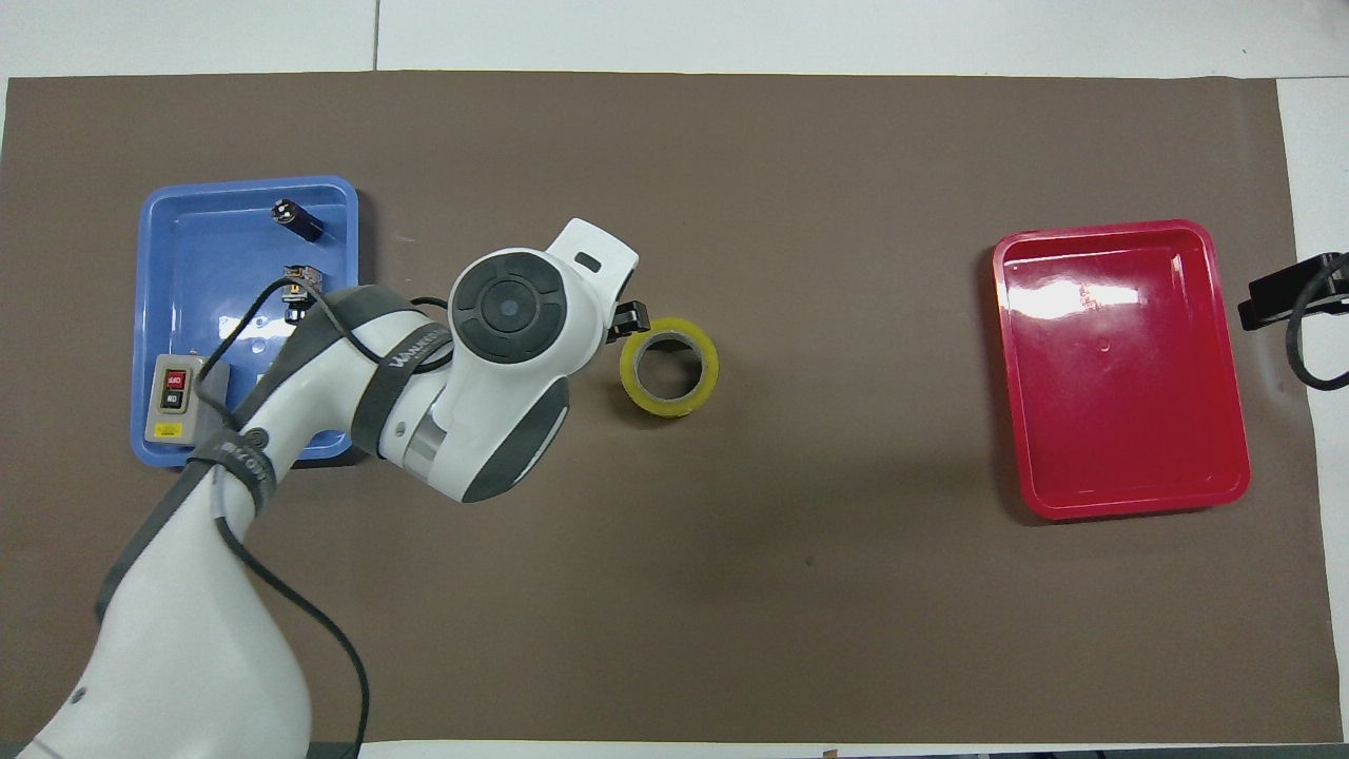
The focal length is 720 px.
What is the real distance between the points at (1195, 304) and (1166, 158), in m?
0.185
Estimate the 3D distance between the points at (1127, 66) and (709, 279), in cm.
58.9
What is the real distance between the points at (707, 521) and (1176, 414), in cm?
56.3
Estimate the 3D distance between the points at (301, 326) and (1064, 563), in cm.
82.3
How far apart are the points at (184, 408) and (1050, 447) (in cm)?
98.4
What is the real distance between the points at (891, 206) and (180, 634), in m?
0.803
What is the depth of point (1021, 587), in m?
0.832
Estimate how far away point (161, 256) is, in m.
0.855
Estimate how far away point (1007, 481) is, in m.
0.843
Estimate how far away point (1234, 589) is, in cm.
83.0
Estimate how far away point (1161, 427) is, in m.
0.844
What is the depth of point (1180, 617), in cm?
82.2
